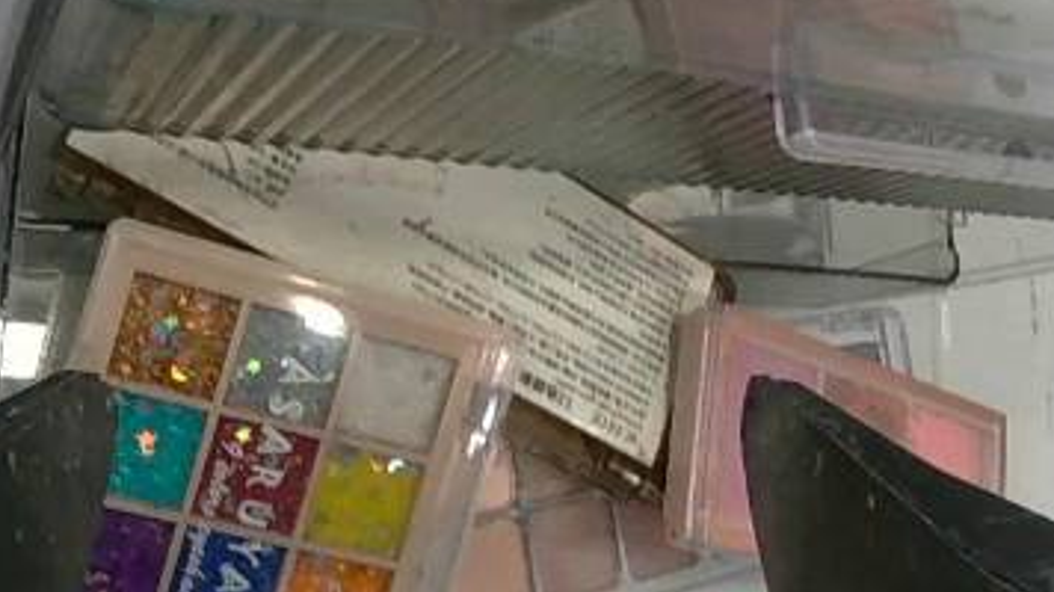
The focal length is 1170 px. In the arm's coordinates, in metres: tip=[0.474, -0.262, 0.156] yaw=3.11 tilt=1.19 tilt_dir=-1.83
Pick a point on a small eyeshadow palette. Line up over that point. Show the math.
Small eyeshadow palette: at (303, 424)
Where the gripper would land: (279, 442)
Gap right in the picture: about 0.004 m
Gap up in the picture: about 0.003 m
Picture right, in the arm's axes = (cos(yaw), sin(yaw)) = (cos(3.11), sin(3.11)) = (-1.000, 0.032)
Picture up, in the arm's axes = (-sin(yaw), cos(yaw)) = (-0.032, -1.000)
Move = gap right * picture right + gap up * picture up = 0.004 * (-1.000, 0.032) + 0.003 * (-0.032, -1.000) = (-0.004, -0.003) m
New position = tip + move = (0.474, -0.262) + (-0.004, -0.003) = (0.470, -0.265) m
Length of the move = sqrt((-0.004)^2 + (-0.003)^2) = 0.005 m
Already lined up (within 0.02 m)? 0.005 < 0.02, so yes
